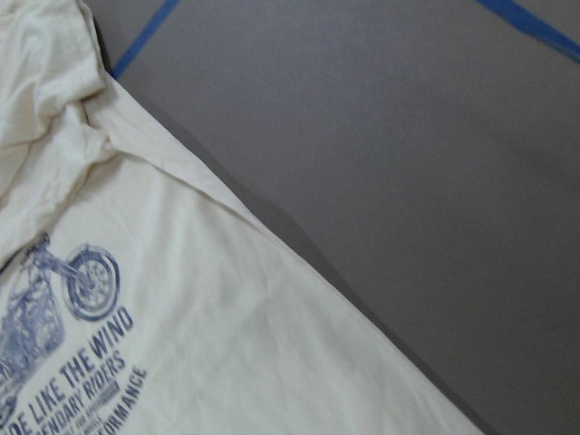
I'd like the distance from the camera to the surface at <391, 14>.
Roughly 23.2 centimeters.
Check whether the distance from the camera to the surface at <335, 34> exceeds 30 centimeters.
No.
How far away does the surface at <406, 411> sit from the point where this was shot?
Somewhere near 20.6 centimeters.
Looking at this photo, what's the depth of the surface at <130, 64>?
I'd say 29.9 centimeters.
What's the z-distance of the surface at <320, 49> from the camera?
Depth: 24.5 centimeters.
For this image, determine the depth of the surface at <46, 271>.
It's about 30.6 centimeters away.
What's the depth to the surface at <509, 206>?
Depth: 20.2 centimeters.
